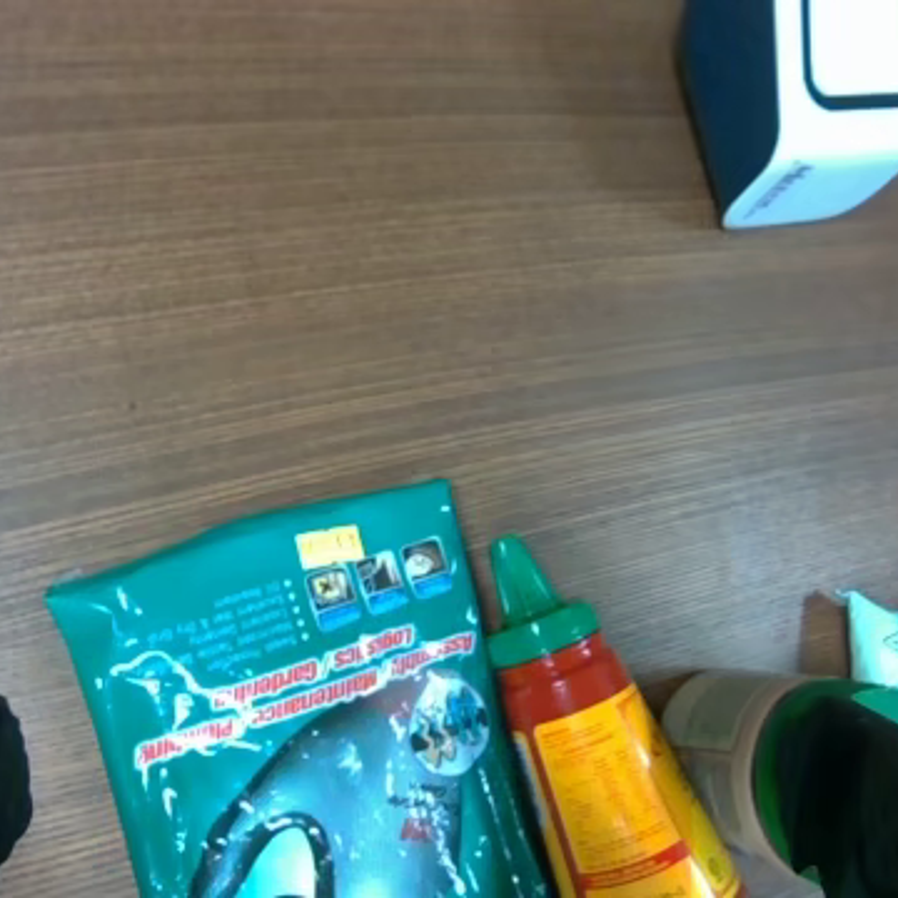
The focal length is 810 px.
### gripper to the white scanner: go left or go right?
right

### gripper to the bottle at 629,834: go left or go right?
right

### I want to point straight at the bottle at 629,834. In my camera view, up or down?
down

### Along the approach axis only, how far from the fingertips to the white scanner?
28.5 centimeters

